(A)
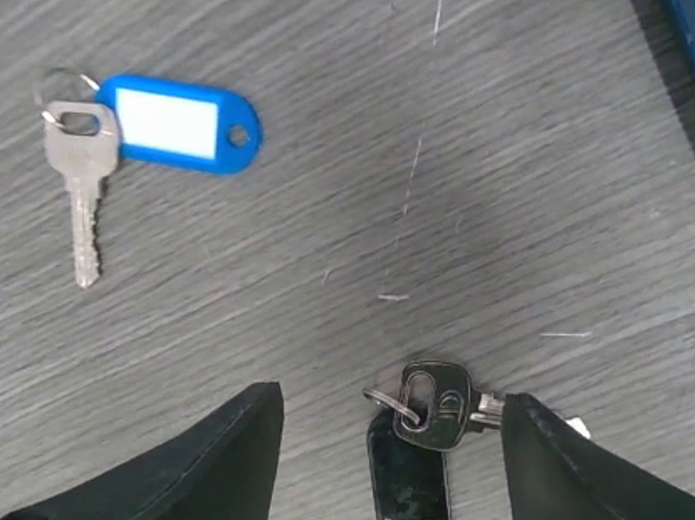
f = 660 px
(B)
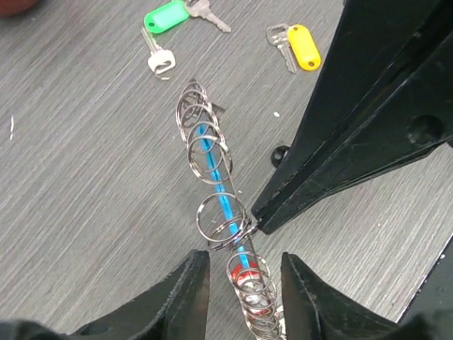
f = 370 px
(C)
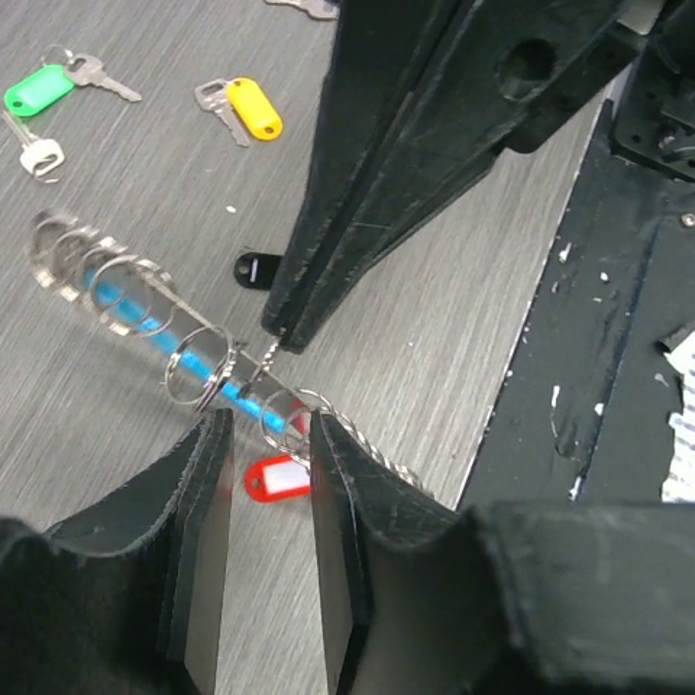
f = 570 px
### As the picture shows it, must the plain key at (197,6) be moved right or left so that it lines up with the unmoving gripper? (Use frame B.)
Right

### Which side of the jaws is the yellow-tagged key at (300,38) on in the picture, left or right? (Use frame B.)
Right

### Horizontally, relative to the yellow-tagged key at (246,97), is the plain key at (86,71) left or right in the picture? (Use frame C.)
Left

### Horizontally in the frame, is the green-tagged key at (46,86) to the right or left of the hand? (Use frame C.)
Left

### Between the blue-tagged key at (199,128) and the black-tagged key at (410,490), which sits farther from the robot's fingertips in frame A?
The blue-tagged key

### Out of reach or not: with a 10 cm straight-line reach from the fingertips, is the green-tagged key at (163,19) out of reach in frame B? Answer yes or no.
Yes

